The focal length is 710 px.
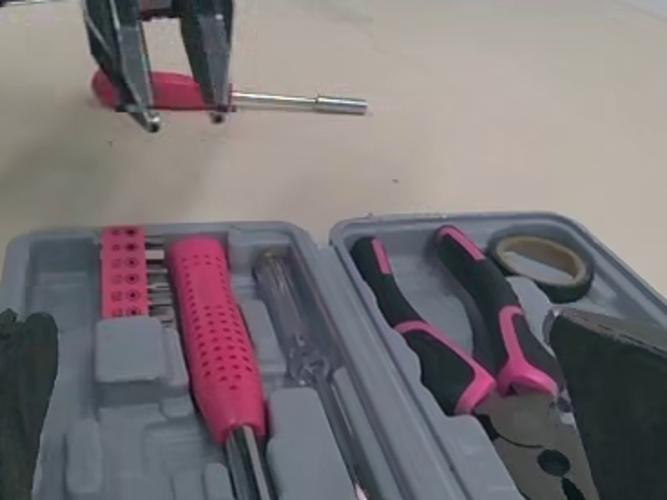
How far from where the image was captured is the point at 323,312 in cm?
26.1

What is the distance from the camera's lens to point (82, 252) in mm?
278

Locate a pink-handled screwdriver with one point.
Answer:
(162, 95)

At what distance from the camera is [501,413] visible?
23.2 cm

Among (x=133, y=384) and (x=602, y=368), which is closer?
(x=602, y=368)

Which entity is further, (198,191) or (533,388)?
(198,191)

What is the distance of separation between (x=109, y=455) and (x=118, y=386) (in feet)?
0.07

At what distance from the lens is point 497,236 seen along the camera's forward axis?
33.5cm

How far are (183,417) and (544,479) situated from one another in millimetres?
108

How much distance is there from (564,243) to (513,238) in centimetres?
2.5

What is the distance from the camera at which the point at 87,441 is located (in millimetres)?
202

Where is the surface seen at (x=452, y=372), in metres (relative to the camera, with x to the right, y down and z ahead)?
(0.039, 0.041, 0.244)

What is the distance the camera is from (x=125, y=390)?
21.8 cm

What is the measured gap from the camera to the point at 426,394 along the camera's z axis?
23.3cm

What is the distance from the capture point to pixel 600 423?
91mm

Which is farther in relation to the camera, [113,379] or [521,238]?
[521,238]

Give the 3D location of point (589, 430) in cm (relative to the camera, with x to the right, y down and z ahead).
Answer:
(3.2, 2.3, 9.4)

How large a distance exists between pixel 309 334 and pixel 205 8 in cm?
11.7
